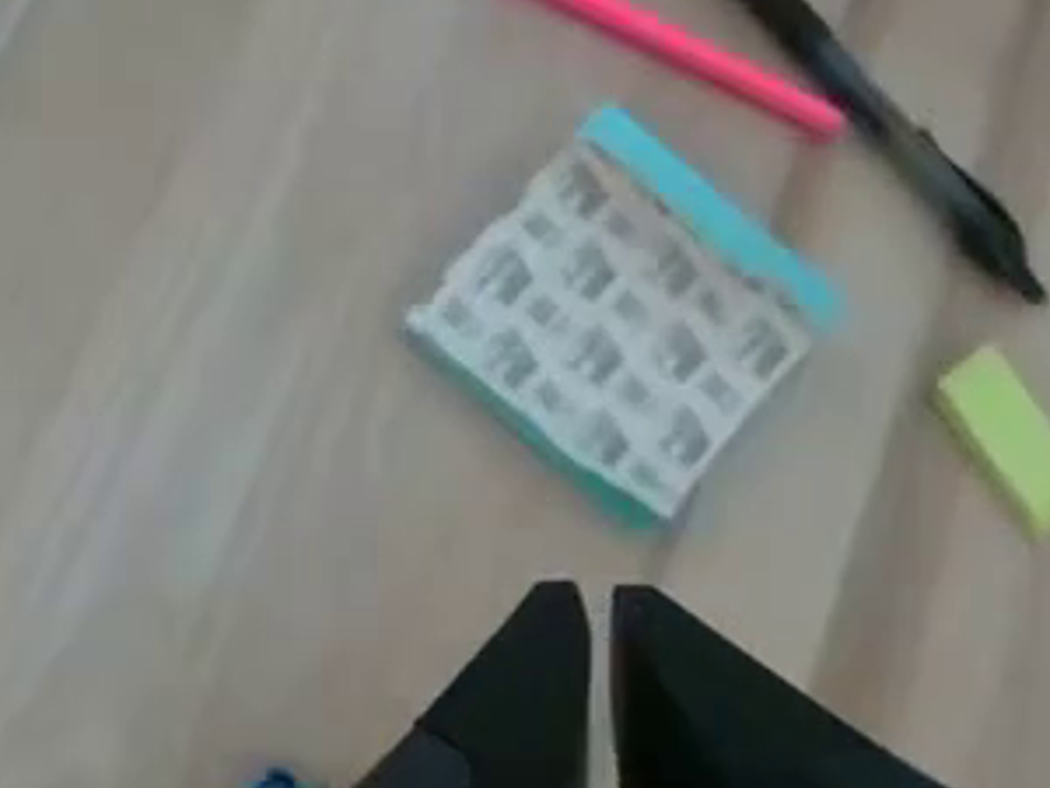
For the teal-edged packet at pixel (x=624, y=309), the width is 74 mm.
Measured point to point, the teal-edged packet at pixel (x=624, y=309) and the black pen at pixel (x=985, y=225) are 102 mm apart.
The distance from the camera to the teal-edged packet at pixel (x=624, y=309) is 262 mm.
